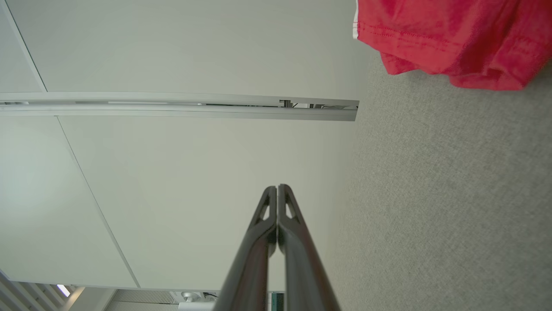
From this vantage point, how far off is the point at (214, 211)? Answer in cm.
86.7 cm
